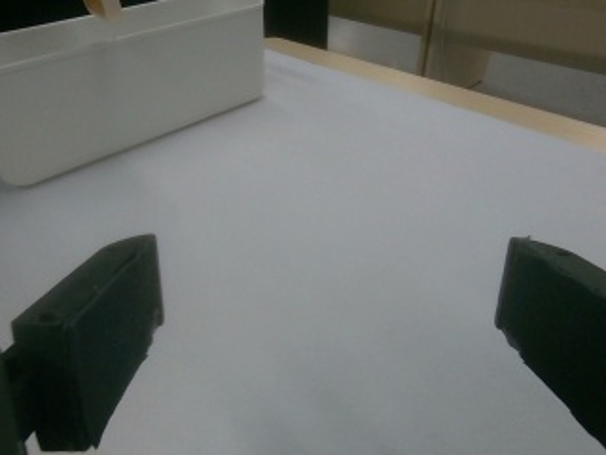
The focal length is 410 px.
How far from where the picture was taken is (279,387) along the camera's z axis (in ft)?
0.64

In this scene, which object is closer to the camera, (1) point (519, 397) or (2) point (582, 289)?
(2) point (582, 289)

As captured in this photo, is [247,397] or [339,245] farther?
[339,245]

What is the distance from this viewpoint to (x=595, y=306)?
7.3 centimetres

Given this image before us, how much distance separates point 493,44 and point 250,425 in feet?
5.82

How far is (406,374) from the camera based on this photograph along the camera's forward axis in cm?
20.0

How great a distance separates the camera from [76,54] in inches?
11.74

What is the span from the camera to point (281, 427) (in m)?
0.18

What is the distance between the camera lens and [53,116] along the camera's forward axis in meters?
0.31

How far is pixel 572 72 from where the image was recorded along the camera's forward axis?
2.08 metres

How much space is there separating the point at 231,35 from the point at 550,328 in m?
0.37

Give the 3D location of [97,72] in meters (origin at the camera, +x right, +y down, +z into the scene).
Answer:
(-0.160, -0.120, 0.314)

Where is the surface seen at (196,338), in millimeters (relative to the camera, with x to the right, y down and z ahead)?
(-57, 59, 217)

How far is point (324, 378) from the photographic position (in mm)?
199

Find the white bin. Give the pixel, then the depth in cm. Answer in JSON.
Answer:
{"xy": [106, 86], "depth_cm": 32.3}

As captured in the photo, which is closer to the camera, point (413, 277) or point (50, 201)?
point (413, 277)

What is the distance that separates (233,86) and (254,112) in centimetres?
3.3

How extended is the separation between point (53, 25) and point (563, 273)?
440 millimetres
